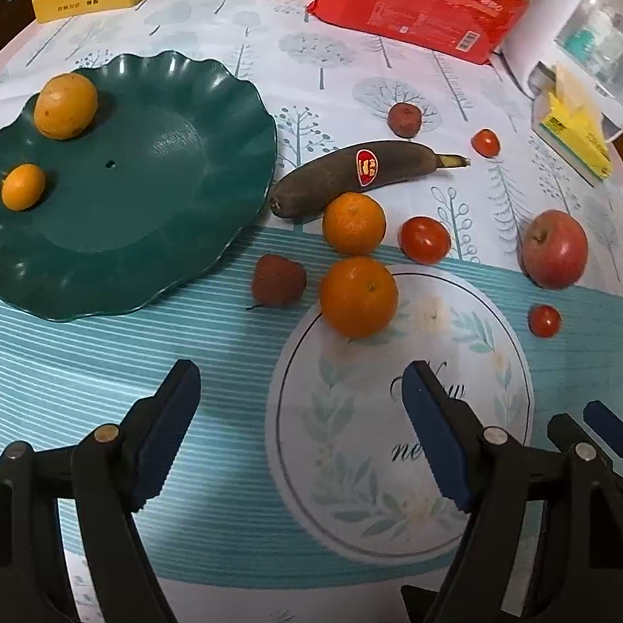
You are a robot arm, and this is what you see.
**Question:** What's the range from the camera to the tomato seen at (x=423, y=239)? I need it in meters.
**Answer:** 0.213 m

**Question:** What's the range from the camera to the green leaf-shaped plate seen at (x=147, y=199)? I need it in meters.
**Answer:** 0.208 m

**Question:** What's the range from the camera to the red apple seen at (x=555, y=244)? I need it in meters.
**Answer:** 0.206 m

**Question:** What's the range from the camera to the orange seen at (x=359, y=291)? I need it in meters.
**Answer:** 0.178 m

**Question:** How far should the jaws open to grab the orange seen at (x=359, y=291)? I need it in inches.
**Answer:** 1.7 in

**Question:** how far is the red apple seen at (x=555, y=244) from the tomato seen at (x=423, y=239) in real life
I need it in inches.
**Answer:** 4.6 in

